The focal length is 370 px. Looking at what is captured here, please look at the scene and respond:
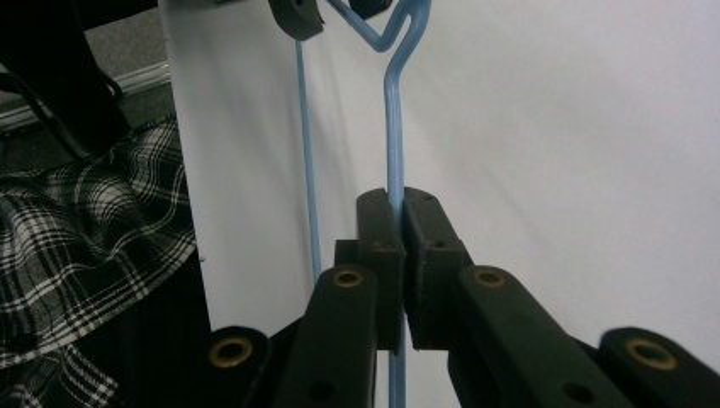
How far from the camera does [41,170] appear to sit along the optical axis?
13.68 inches

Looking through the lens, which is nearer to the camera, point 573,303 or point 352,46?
point 573,303

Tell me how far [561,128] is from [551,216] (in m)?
0.066

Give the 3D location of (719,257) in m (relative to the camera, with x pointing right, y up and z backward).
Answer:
(0.195, -0.029, -0.199)

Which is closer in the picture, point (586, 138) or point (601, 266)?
point (601, 266)

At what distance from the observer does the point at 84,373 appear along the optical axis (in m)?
0.203

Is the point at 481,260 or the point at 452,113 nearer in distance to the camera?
the point at 481,260

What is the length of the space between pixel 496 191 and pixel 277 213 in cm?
13.5

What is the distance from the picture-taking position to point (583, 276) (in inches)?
7.88

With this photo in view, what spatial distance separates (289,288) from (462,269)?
0.492 ft

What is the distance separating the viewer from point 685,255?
0.659 feet

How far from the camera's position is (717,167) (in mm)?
222

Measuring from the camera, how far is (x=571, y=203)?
21.9 centimetres

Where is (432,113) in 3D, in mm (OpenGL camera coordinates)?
(50, 62, -254)

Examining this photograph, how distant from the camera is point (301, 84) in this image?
272 millimetres

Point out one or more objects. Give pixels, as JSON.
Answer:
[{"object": "blue wire", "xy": [391, 128]}]

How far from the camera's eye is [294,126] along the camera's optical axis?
0.843ft

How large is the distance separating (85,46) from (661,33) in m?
0.508
